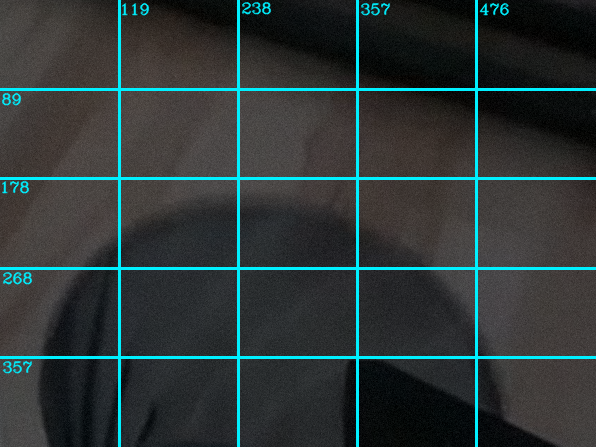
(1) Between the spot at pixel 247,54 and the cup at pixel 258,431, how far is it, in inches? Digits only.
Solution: 7.6
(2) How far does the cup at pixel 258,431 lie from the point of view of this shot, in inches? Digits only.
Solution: 10.7
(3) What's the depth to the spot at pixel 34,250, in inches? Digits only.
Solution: 12.7
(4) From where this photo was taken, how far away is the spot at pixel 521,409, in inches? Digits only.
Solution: 12.8
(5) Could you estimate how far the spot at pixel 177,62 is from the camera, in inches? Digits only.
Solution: 15.6
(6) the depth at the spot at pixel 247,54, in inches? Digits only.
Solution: 16.0
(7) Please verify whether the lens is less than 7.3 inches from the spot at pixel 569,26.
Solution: no
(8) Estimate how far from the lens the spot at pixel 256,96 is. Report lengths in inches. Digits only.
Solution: 15.5
